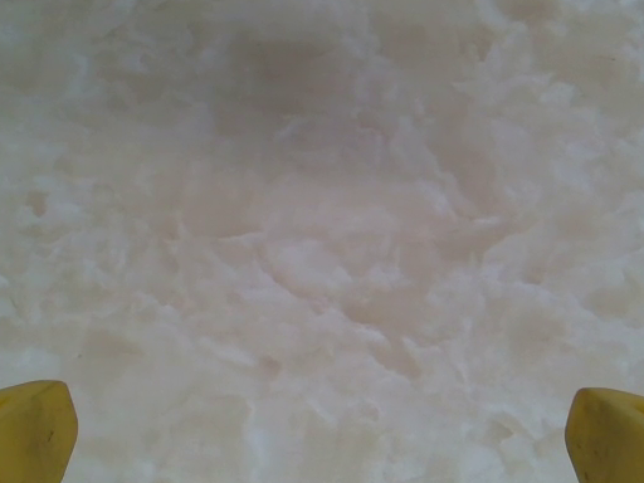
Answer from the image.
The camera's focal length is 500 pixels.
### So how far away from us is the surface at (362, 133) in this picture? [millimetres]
270 millimetres

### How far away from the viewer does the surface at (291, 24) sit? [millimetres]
275 millimetres

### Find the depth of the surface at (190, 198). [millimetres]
260 millimetres

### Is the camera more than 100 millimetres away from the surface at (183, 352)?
Yep

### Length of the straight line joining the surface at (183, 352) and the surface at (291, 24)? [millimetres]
188 millimetres

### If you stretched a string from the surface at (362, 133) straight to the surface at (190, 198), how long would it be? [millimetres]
99 millimetres

